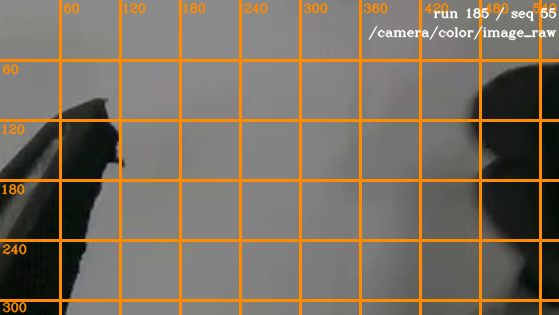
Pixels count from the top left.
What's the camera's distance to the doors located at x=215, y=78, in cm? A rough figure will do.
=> 28
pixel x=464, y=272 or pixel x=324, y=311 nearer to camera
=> pixel x=324, y=311
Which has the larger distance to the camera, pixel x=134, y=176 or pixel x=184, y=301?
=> pixel x=184, y=301
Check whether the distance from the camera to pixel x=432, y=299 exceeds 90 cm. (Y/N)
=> N.
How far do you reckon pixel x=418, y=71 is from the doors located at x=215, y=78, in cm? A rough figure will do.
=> 12
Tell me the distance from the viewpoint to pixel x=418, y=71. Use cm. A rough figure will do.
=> 35
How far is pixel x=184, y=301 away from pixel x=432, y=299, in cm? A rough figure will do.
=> 23
